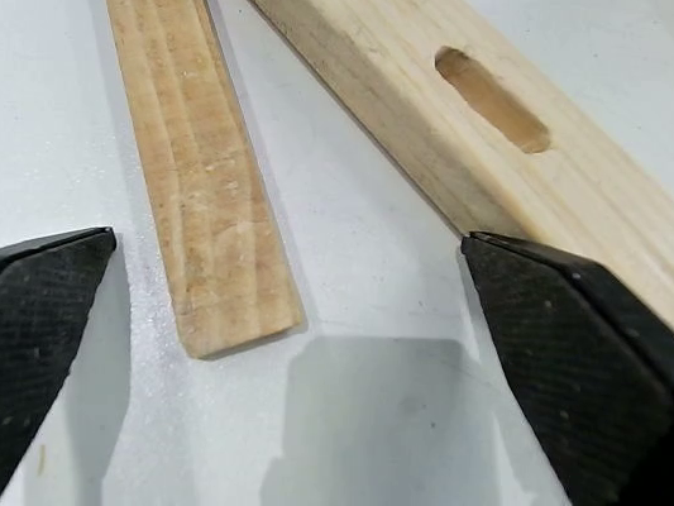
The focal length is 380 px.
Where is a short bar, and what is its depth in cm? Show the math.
Location: (197, 152)
Opposite edges: (135, 134), (238, 104)
Size in pixels = sqrt((238 - 135)^2 + (134 - 104)^2) = 107 px
True size ≈ 2.6 cm
Depth = focal length * true size / size in pixels = 380 * 2.6 / 107 = 9.2 cm
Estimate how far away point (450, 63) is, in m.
0.097
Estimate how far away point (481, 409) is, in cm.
8.9
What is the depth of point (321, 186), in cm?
10.3
